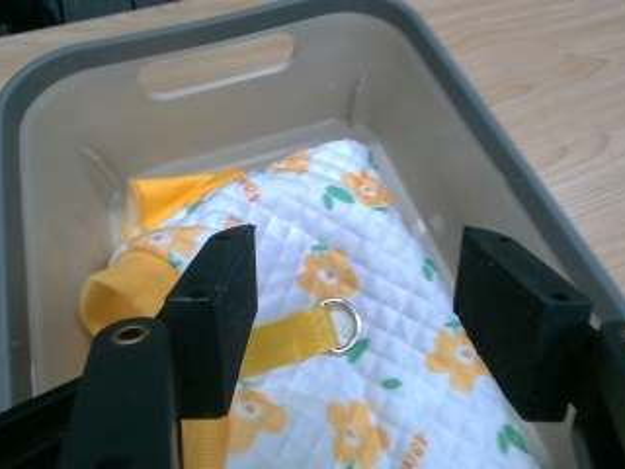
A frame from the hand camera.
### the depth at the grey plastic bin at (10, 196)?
Estimated at 15.9cm.

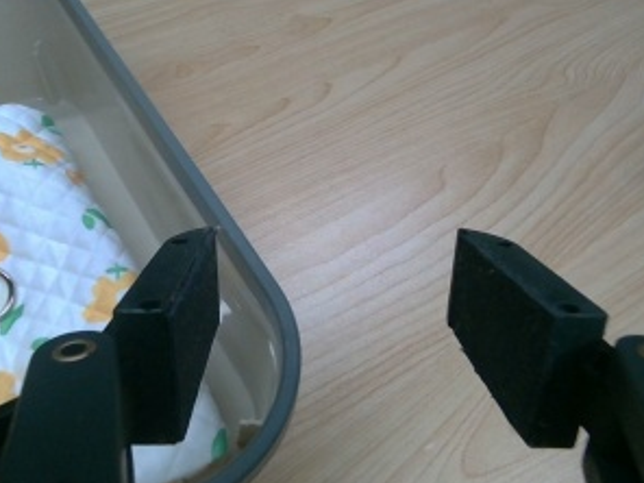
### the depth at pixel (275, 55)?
Estimated at 32.8cm.

